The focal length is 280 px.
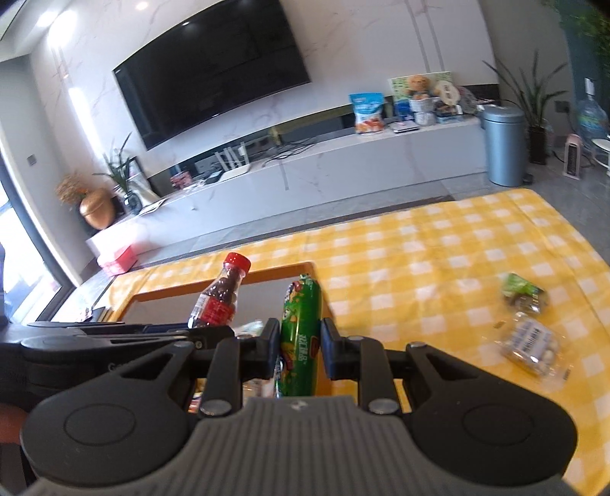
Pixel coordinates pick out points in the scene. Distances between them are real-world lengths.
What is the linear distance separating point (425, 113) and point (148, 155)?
1.829 meters

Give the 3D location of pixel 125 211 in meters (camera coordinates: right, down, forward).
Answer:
(-1.424, -0.378, 1.996)

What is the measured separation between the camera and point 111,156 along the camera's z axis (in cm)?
176.3

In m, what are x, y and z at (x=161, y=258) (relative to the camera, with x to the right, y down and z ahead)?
(-0.945, 0.003, 1.778)

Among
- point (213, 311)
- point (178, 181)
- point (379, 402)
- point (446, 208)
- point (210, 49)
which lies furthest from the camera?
point (178, 181)

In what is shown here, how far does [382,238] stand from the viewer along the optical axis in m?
0.490

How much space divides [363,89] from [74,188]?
2291mm

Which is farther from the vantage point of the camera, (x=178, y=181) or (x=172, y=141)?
(x=178, y=181)

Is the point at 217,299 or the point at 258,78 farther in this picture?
the point at 258,78

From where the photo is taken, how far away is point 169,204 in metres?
1.702

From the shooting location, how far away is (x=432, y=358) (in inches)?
3.22

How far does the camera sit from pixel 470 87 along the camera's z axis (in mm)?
1265

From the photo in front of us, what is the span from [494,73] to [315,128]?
122.4 cm

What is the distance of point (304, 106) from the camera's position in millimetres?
1504

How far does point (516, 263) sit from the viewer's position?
1.080 feet

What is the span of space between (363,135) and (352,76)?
35.9cm

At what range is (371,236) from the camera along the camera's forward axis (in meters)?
0.507

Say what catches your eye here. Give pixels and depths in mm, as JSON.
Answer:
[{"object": "bottle", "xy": [221, 298], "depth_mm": 210}, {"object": "yellow checked tablecloth", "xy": [439, 260], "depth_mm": 398}, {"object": "long white TV bench", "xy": [343, 160], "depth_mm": 1433}, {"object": "grey bin", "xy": [503, 145], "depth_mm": 1060}, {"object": "green bag", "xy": [522, 294], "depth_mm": 258}, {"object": "green tube-shaped snack pack", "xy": [299, 336], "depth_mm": 122}]
